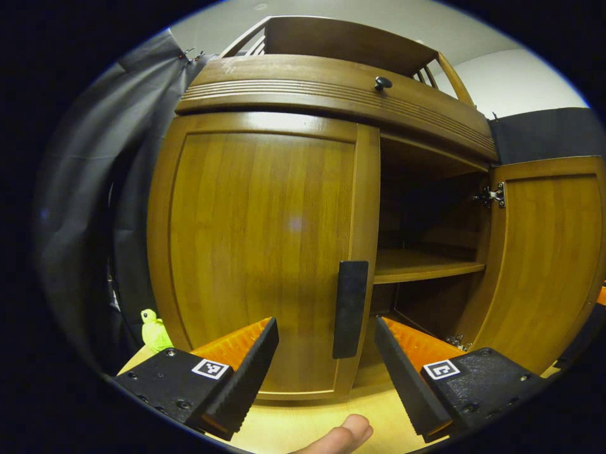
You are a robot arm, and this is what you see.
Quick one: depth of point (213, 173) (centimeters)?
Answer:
19.0 cm
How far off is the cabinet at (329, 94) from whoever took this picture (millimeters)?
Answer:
200 mm
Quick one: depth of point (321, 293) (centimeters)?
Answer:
20.9 cm
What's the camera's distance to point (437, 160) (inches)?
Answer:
10.8 in
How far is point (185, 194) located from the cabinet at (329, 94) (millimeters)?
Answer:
215 mm
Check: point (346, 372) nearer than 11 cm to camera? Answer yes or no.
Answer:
no
